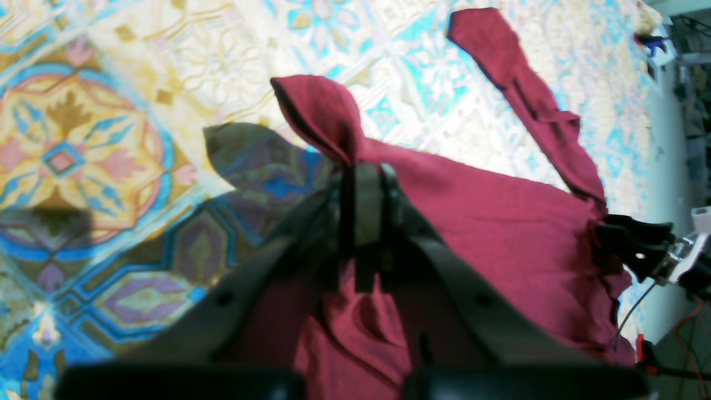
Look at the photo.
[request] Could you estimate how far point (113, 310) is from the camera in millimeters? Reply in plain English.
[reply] I'd say 143 mm.
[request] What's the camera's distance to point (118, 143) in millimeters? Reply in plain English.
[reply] Looks like 146 mm.
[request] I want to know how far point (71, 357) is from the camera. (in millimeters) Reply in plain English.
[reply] Maybe 135 mm.
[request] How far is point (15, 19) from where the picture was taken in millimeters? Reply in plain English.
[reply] 128 mm, roughly.
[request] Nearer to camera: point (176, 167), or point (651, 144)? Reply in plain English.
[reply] Going with point (176, 167).
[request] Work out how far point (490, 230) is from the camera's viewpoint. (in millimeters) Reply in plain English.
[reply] The camera is 307 mm from point (490, 230).
